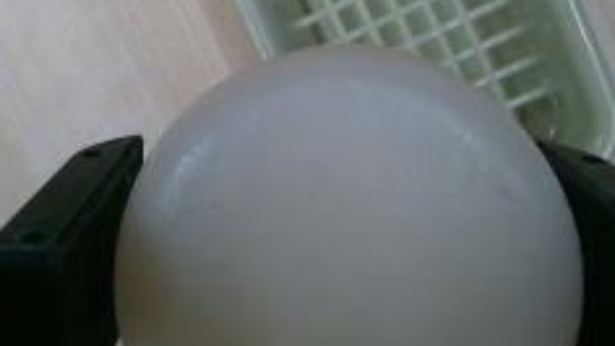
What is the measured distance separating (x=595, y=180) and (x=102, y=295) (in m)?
0.071

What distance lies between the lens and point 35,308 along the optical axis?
0.066 meters

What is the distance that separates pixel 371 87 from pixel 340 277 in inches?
0.96

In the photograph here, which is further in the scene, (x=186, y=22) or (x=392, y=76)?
(x=186, y=22)

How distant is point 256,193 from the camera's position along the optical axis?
72 millimetres

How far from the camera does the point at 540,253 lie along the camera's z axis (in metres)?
0.075

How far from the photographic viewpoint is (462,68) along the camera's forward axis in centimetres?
17.4

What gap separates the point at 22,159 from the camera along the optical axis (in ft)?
0.628

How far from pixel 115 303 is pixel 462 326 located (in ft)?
0.153

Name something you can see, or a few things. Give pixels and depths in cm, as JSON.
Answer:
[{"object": "pale round ball", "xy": [350, 248], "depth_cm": 7.3}, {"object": "green slotted tray", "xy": [558, 53], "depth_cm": 16.3}]

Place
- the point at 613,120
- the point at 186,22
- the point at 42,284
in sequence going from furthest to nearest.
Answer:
the point at 186,22, the point at 613,120, the point at 42,284

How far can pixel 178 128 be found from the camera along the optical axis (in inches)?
2.91

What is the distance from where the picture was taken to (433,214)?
73 millimetres

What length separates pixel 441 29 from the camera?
171mm

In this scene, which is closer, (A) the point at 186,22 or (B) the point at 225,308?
(B) the point at 225,308

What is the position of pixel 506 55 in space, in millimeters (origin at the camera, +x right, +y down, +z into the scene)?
(60, -36, 172)

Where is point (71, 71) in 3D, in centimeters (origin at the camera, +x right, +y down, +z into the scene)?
(-8.1, -3.5, 18.7)

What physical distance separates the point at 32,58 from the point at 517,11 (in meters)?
0.157
